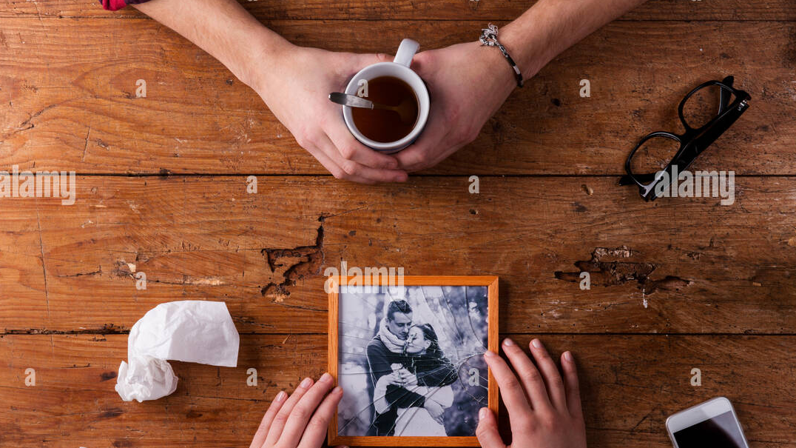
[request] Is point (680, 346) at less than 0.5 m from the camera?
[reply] No
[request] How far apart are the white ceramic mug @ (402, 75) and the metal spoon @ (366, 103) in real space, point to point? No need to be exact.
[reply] Just about 0.05 m.
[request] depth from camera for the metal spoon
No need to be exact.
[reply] I'd say 0.55 m.
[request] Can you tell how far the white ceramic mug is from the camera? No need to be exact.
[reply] Around 0.58 m.
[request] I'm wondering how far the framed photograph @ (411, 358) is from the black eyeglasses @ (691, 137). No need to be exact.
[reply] Just about 0.33 m.
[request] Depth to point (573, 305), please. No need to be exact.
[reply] Close to 0.67 m.
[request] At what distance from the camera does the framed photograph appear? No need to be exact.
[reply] Estimated at 0.67 m.
